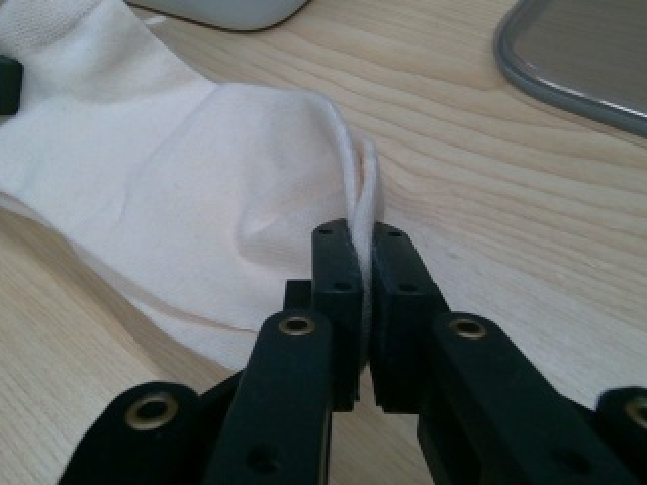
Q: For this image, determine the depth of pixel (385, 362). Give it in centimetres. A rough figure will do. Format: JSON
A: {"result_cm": 8}
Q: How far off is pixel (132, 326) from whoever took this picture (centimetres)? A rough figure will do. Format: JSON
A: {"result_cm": 14}
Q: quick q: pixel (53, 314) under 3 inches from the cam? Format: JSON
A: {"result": false}
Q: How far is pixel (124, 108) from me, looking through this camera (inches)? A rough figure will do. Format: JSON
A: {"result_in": 7}
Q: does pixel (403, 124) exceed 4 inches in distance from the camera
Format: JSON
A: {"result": true}
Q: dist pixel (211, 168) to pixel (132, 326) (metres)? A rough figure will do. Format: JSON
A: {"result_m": 0.06}
